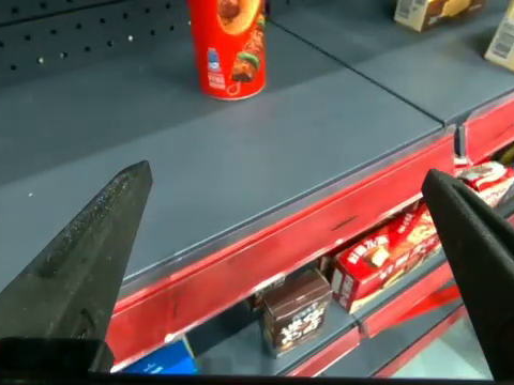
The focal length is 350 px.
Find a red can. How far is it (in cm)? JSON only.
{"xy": [230, 48], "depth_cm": 29.9}
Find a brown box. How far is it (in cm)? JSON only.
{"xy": [295, 310], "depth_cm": 47.6}
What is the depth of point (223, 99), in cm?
33.2
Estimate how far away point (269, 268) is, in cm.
24.5
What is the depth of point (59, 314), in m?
0.072
